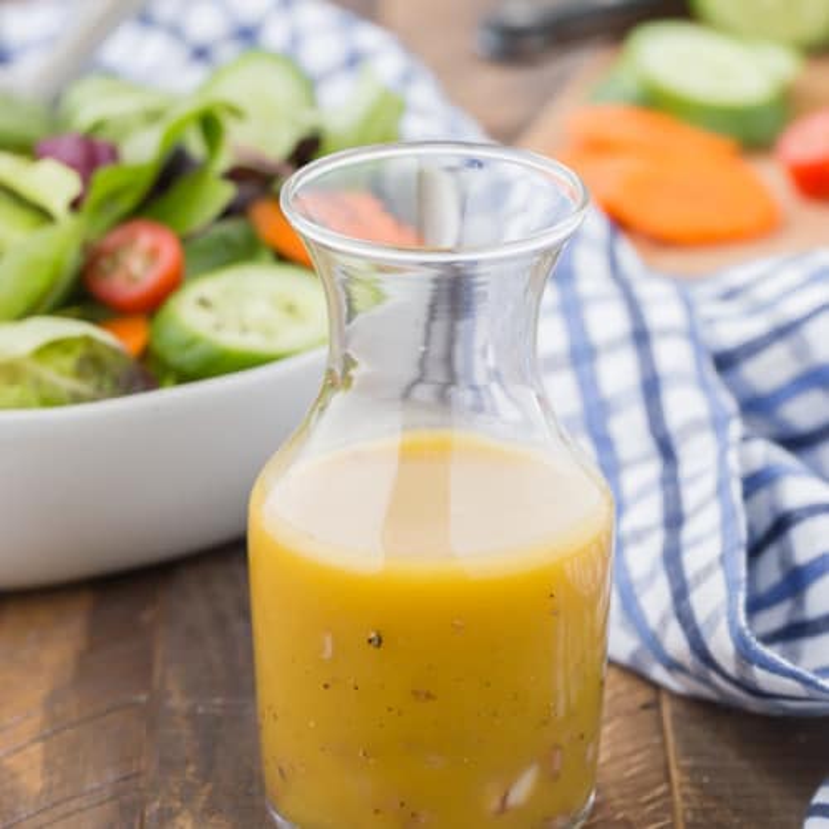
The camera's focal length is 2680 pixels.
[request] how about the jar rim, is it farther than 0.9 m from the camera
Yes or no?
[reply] No
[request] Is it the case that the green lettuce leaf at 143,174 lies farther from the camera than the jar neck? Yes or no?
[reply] Yes
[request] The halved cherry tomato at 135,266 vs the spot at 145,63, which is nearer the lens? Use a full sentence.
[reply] Of the two, the halved cherry tomato at 135,266 and the spot at 145,63, the one nearest the camera is the halved cherry tomato at 135,266.
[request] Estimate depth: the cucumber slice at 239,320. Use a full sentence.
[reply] From the viewpoint of this photo, the cucumber slice at 239,320 is 0.581 m away.
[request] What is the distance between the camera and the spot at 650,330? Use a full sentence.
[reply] Judging by eye, the spot at 650,330 is 0.618 m from the camera.
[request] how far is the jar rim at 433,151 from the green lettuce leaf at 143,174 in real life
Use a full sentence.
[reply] The actual distance between the green lettuce leaf at 143,174 and the jar rim at 433,151 is close to 0.132 m.
